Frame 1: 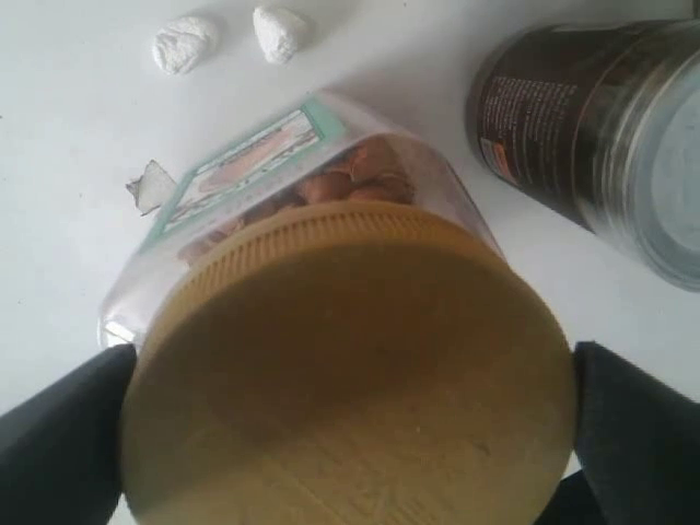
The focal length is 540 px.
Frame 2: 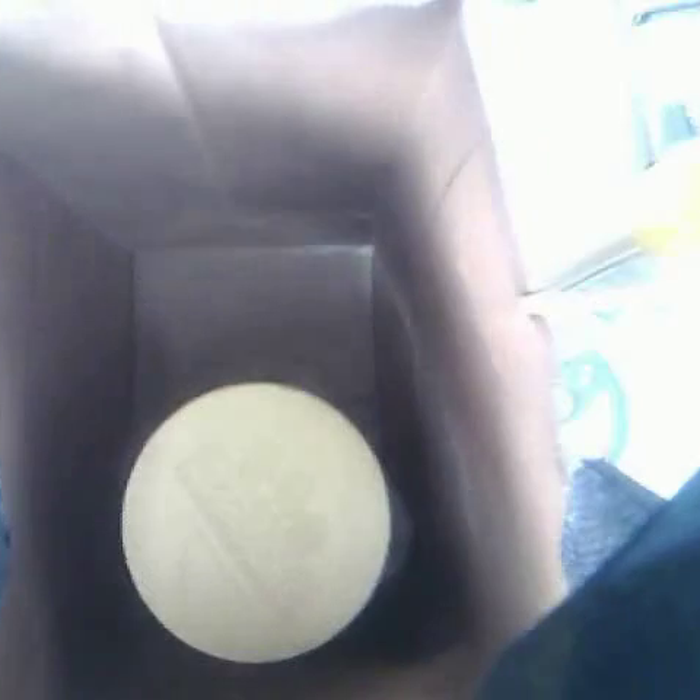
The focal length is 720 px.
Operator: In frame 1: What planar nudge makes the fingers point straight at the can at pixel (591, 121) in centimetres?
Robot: right 6.9 centimeters, then up 4.8 centimeters
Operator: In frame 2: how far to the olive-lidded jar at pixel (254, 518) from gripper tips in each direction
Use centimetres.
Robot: left 1.0 centimeters, then down 8.1 centimeters, then forward 10.8 centimeters
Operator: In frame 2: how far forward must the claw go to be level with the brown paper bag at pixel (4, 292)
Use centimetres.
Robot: 14.1 centimeters
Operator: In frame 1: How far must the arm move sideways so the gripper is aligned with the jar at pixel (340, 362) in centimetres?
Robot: left 0.3 centimeters
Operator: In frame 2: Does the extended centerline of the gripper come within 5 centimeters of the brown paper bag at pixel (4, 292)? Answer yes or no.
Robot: no
